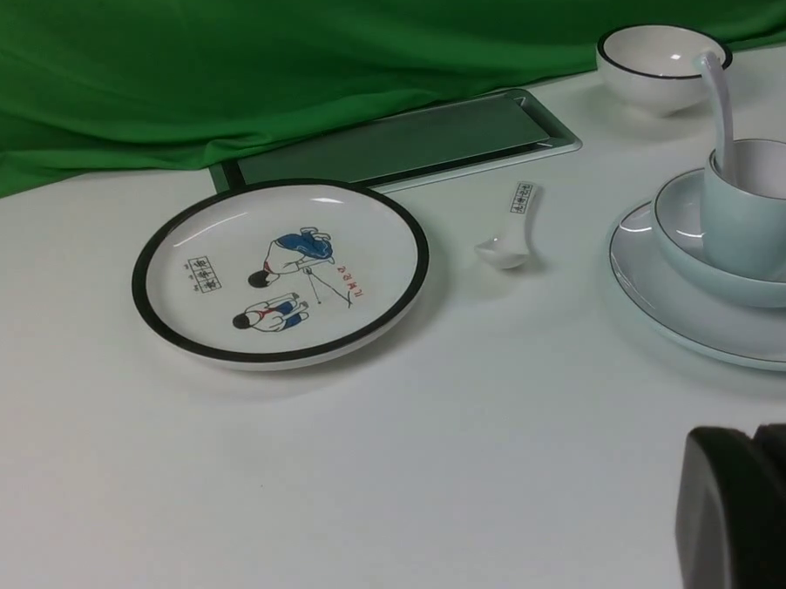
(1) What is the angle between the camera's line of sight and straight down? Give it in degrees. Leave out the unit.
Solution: 49
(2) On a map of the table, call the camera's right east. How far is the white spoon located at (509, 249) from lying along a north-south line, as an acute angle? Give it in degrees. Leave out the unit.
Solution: 17
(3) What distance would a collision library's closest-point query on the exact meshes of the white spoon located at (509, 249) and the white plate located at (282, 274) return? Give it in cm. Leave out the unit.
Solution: 3
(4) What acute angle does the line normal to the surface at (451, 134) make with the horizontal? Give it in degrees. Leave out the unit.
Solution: 89
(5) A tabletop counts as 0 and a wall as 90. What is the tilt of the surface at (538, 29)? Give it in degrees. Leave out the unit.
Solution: 88
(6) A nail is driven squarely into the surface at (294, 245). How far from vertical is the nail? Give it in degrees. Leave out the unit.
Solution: 1
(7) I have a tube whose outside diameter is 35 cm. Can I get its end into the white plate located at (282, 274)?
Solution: no
